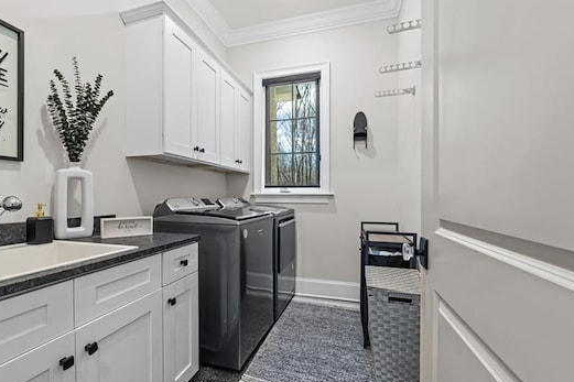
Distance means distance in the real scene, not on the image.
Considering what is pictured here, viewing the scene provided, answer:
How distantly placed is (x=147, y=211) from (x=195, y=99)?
3.04 feet

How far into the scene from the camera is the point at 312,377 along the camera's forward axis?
1.64 m

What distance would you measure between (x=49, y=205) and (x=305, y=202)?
2214 millimetres

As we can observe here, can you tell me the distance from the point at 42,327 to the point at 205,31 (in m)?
2.88

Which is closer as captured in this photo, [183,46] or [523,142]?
[523,142]

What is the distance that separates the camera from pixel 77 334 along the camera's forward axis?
816mm

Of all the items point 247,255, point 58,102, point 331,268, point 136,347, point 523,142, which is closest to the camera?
point 523,142

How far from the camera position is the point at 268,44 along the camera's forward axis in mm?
3116

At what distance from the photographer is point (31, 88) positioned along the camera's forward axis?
1.20 meters

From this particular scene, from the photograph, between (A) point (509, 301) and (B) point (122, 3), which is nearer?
(A) point (509, 301)

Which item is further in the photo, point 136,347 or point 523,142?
point 136,347

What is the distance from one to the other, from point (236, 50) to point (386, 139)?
1994mm

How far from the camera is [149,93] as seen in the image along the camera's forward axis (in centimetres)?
174

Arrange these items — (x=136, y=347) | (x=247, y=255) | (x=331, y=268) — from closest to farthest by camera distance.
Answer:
(x=136, y=347), (x=247, y=255), (x=331, y=268)

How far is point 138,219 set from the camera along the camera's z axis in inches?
59.3

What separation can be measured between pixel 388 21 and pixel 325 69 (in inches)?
28.2

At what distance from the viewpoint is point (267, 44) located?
312 centimetres

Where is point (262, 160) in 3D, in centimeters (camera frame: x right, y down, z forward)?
(-30, -35, 315)

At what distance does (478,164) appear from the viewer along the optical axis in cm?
55

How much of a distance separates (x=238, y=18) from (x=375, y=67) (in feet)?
4.96

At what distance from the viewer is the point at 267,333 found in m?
2.11

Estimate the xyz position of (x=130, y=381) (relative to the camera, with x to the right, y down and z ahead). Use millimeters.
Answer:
(-624, 756, 1010)

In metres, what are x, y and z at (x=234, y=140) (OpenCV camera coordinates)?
(-0.55, -0.51, 2.73)
